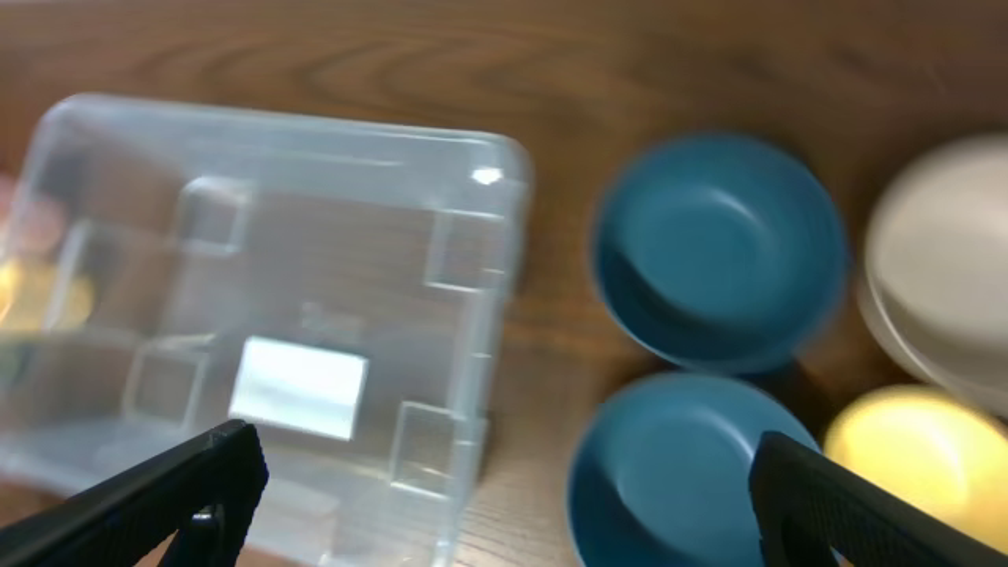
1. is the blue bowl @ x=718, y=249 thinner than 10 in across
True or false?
True.
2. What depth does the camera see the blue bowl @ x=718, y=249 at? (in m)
Looks like 0.406 m.
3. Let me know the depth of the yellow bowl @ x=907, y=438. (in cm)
35.7 cm, roughly.
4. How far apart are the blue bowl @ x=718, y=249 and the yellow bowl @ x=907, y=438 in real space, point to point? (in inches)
roughly 7.3 in
